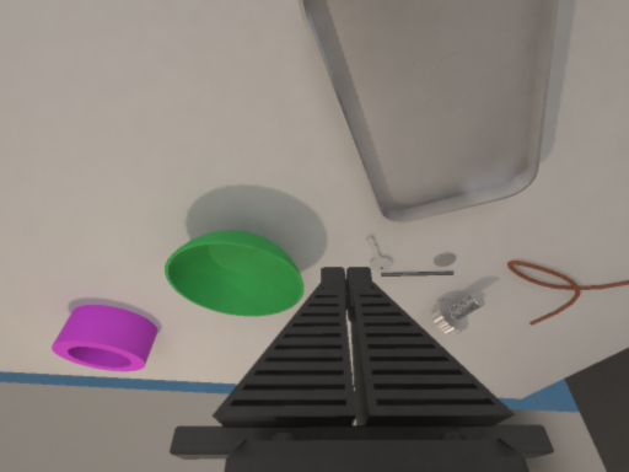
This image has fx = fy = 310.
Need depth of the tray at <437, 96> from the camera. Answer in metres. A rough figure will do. 0.18
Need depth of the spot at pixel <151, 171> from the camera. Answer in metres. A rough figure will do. 0.24
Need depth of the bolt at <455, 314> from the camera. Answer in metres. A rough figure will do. 0.34
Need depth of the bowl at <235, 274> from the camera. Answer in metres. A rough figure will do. 0.33
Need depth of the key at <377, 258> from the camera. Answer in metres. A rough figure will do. 0.30
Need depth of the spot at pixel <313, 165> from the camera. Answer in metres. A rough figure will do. 0.23
